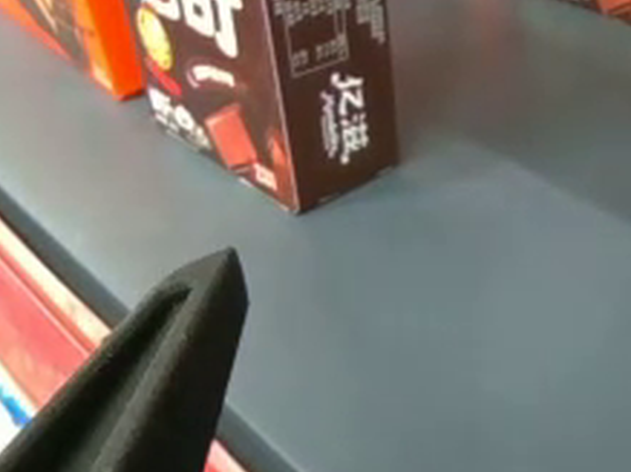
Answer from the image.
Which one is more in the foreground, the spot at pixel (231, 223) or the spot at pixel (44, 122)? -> the spot at pixel (231, 223)
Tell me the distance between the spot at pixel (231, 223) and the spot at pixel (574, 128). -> 0.138m
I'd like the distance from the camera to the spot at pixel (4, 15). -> 0.525m
